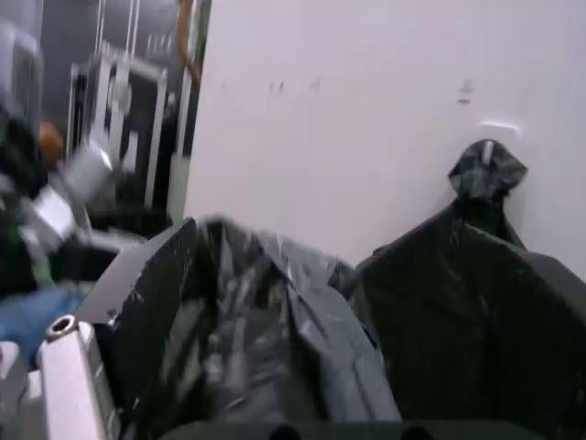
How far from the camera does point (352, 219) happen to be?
0.539 metres

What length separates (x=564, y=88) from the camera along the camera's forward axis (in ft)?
1.171

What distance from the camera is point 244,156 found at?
74.1 cm

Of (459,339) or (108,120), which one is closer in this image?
(459,339)

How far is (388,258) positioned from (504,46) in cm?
26.7

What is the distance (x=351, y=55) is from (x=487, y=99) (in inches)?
9.56

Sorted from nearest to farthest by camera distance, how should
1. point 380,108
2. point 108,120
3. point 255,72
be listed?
1. point 380,108
2. point 255,72
3. point 108,120

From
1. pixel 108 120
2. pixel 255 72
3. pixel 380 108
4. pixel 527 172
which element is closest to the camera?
pixel 527 172

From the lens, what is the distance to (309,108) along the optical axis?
617 mm

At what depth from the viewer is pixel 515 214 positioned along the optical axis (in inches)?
15.00

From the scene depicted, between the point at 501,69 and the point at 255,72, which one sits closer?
the point at 501,69

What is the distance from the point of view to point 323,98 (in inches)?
23.38

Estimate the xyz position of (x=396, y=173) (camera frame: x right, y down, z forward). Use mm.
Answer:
(178, -60, 489)

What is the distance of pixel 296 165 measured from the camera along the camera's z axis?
632mm

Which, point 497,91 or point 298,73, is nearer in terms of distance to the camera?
point 497,91

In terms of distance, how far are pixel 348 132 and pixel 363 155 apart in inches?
1.92

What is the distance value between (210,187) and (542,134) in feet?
2.335

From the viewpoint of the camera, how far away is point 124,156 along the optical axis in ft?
3.986

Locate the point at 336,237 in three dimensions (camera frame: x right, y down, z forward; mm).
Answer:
(88, 23, 559)

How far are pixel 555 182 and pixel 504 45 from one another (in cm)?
15.3

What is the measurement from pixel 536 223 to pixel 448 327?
0.147m

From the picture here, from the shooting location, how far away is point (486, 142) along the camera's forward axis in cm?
38.2

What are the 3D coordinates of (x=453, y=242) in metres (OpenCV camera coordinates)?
(0.228, 0.021, 0.409)
